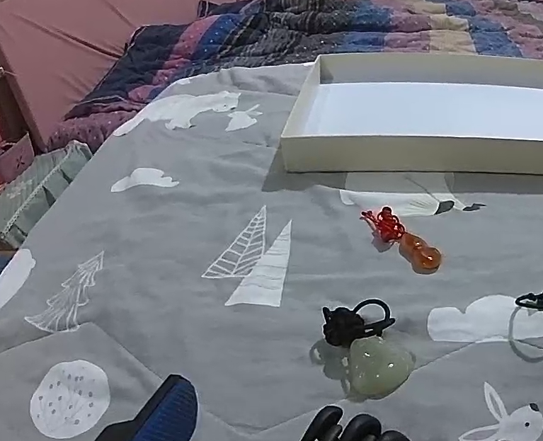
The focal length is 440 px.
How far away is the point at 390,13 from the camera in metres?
1.630

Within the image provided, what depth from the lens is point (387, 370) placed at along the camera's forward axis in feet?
0.675

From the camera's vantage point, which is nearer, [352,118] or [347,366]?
[347,366]

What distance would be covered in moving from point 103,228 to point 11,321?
114mm

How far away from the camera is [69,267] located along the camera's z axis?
33.1 centimetres

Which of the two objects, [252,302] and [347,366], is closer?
[347,366]

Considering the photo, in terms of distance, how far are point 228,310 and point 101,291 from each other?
0.342ft

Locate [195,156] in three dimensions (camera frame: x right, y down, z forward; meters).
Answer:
(-0.077, -0.063, 0.431)

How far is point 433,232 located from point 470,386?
0.124 metres

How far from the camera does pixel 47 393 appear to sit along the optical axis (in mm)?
236

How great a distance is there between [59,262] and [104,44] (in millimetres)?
1649

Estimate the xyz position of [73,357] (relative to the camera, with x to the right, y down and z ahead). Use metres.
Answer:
(-0.133, 0.084, 0.255)

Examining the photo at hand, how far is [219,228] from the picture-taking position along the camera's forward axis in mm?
332

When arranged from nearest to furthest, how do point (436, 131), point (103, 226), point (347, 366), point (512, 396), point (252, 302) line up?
point (512, 396)
point (347, 366)
point (252, 302)
point (103, 226)
point (436, 131)

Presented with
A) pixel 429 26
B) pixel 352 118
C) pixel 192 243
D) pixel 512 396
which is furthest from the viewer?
pixel 429 26

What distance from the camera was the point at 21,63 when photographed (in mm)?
1299

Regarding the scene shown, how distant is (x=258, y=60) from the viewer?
145.5 cm

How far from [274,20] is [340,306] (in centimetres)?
178.2

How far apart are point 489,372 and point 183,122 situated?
0.437 metres

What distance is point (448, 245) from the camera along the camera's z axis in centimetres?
27.3

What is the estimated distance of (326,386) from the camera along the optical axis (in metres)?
0.210

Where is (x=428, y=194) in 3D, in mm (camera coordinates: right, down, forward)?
(120, -21, 321)

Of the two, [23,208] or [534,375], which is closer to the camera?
[534,375]
